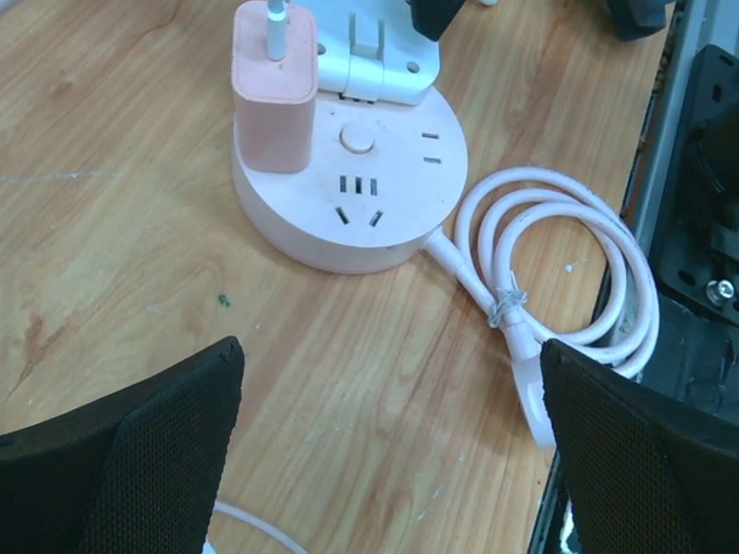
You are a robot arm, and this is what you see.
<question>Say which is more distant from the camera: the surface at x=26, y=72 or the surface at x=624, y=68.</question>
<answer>The surface at x=624, y=68.</answer>
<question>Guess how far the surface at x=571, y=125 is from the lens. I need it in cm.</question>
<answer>29.5 centimeters.</answer>
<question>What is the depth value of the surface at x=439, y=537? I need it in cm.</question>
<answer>20.0 centimeters.</answer>
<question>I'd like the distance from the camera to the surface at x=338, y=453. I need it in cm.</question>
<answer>20.3 centimeters.</answer>
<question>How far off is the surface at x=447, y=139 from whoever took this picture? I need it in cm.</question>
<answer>23.3 centimeters.</answer>
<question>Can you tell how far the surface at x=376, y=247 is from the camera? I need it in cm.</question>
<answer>20.7 centimeters.</answer>
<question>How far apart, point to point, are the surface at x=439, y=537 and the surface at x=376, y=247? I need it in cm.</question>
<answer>11.5 centimeters.</answer>
